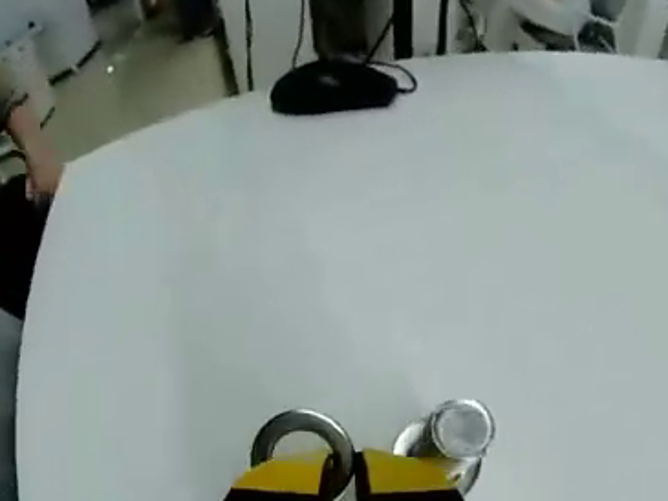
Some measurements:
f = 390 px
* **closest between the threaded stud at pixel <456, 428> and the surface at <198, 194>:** The threaded stud at pixel <456, 428>.
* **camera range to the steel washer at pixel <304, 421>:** 12.7 centimeters.
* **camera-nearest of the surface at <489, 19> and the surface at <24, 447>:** The surface at <24, 447>.
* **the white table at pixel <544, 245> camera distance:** 21.6 centimeters.
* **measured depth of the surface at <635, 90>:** 38.3 centimeters.
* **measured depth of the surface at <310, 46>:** 174.6 centimeters.
